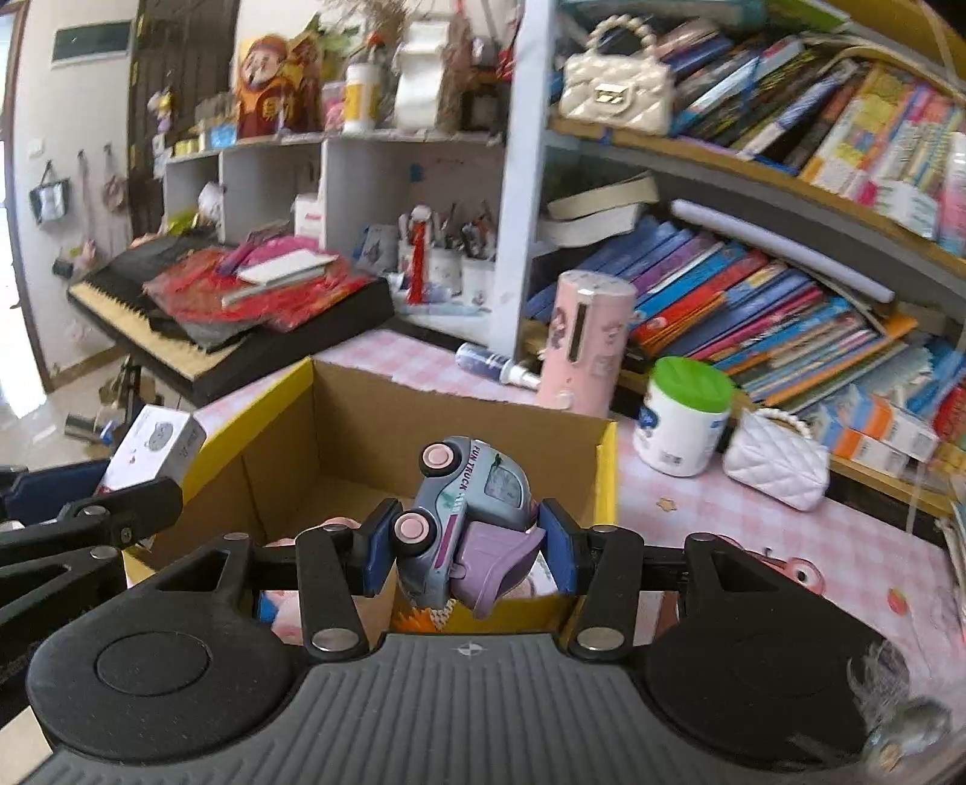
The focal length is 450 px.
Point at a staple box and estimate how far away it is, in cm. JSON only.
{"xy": [154, 450], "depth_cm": 14.1}
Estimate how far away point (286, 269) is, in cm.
67.8
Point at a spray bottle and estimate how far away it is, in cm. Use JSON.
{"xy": [495, 363], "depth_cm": 56.2}
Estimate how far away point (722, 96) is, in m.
0.36
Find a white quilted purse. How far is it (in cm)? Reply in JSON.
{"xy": [776, 462], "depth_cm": 38.2}
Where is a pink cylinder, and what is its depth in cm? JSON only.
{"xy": [583, 339], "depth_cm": 43.5}
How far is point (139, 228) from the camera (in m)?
1.81
